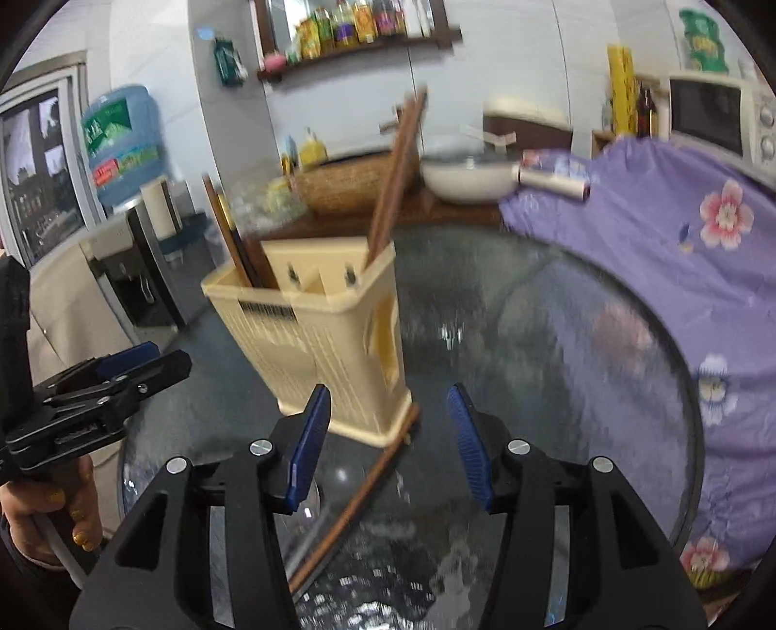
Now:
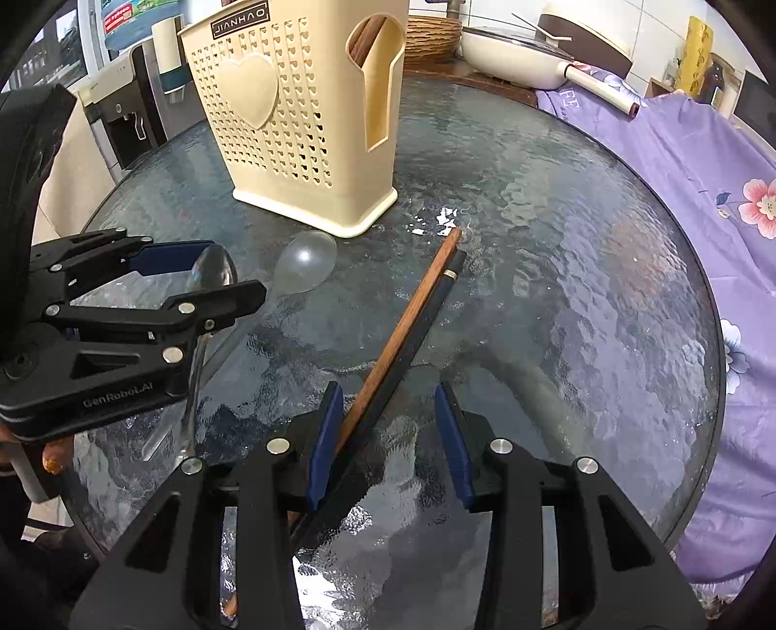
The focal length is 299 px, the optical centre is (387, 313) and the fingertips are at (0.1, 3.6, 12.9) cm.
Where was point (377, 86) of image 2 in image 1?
[382, 331]
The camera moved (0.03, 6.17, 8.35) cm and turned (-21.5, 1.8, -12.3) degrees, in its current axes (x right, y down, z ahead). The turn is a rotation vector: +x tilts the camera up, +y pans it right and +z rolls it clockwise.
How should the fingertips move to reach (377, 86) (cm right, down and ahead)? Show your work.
In image 1: (382, 331)
Lens distortion: too large to triangulate
Depth ≈ 12.8 cm
Right of the camera ≈ -0.5 cm
Down from the camera ≈ -12.3 cm
From the fingertips = (right, down, depth) - fingertips = (-0.5, -12.3, 12.8) - (0.1, 3.6, 12.9) = (-0.6, -15.9, -0.1) cm
Would closing now pinch that exact spot? no
